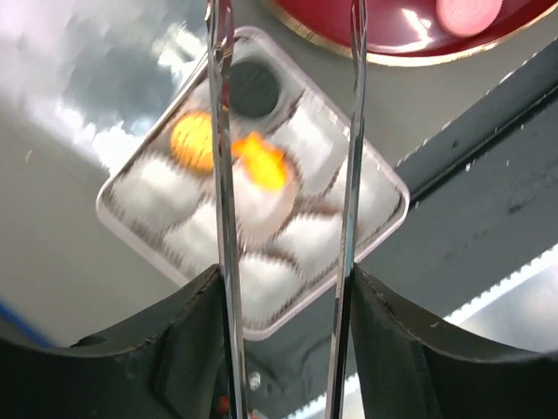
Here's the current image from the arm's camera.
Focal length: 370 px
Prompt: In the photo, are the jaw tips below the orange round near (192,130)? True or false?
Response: True.

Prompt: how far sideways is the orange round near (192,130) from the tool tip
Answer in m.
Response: Left: 0.077 meters.

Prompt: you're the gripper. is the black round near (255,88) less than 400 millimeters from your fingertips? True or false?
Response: True.

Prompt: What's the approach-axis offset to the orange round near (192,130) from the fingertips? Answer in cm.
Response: 16.7 centimeters.

